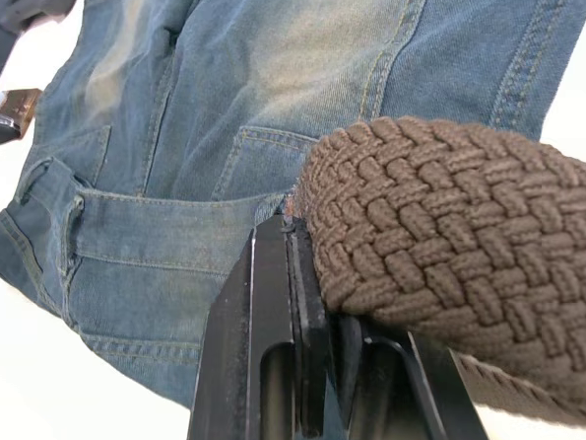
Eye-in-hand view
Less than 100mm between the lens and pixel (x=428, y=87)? No
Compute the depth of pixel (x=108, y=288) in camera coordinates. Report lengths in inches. 9.8in
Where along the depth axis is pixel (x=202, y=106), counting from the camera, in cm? 27.5cm
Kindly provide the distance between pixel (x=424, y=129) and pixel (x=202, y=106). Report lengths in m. 0.235m
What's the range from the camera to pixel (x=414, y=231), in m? 0.060m
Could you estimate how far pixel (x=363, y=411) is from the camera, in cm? 6.4cm
